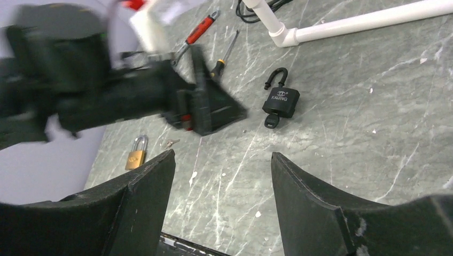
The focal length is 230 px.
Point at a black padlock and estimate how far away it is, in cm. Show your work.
Pixel: (279, 106)
Edges: (268, 97), (297, 100)
Size in pixels = √((297 - 268)² + (100 - 97)²) = 29 px
True size ≈ 5.2 cm
Depth = focal length · true size / size in pixels = 230 · 5.2 / 29 = 41.2 cm
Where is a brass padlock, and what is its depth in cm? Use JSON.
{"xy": [135, 158], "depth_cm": 63.1}
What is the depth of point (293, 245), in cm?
9.3
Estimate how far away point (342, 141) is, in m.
0.348
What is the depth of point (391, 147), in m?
0.309
